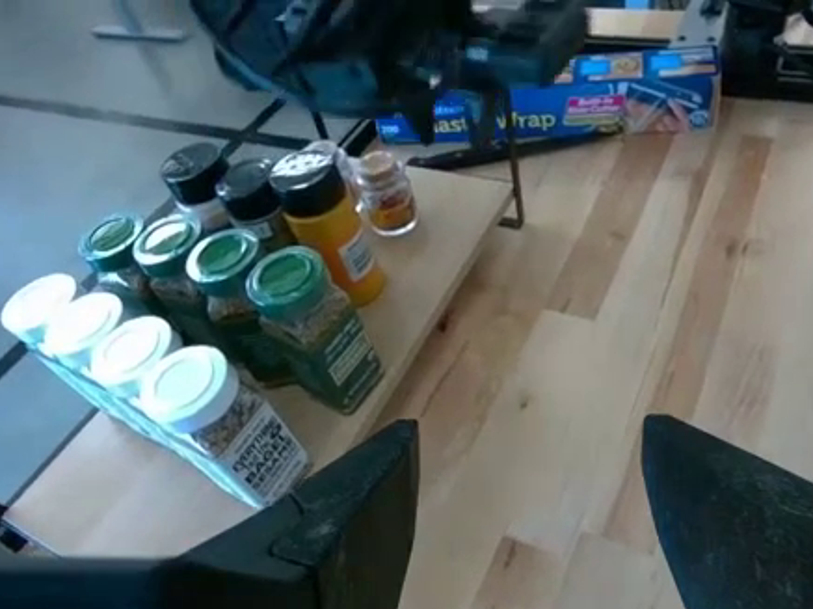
Should a rope on the black-lidded jar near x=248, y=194 be pulled leftwards to centre it in the frame?
Answer:
no
If you were aiming the camera, would you swing it left or right to put the black-lidded jar dead centre?
Answer:
left
For the black lid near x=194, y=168 to come early in a sideways sweep across the picture, which side should the sweep start on, left or right?
Answer:
left
If this image were displayed mirrored, would the black lid show up on the left or right half?
Answer:
right
